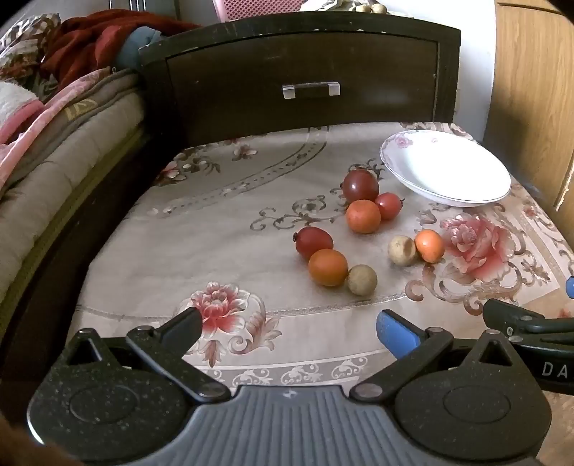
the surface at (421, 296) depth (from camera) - 196 millimetres
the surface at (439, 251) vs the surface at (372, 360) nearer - the surface at (372, 360)
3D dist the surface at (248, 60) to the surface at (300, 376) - 404 millimetres
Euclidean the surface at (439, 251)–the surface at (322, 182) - 169 millimetres
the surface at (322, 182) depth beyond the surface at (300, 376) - 152 millimetres
